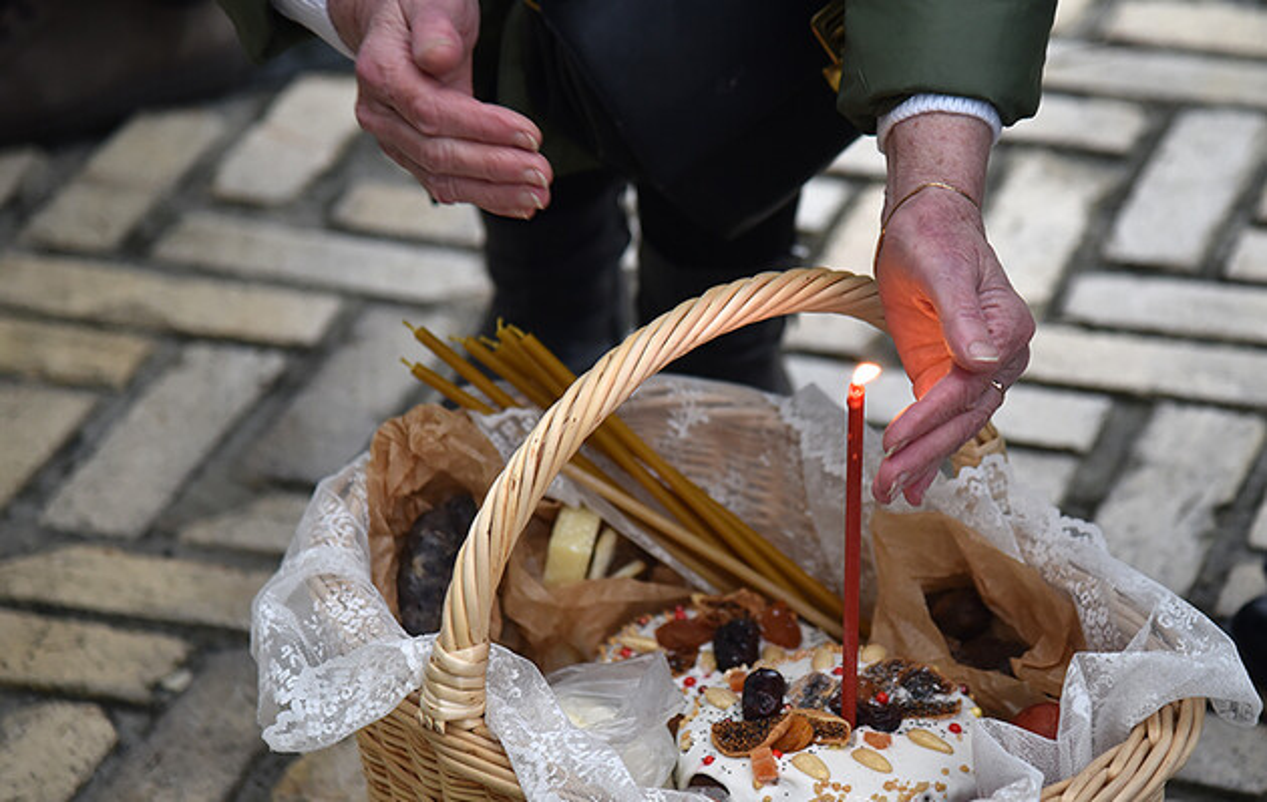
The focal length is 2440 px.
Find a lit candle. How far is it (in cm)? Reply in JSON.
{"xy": [853, 539], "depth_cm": 97.3}
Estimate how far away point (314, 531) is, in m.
1.046
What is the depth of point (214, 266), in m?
1.551
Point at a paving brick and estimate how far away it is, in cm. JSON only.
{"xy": [324, 258], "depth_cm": 155.5}
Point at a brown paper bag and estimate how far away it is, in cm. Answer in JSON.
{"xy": [527, 606], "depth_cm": 108.6}
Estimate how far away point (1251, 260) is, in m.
1.492
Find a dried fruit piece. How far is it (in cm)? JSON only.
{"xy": [747, 734], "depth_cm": 100.1}
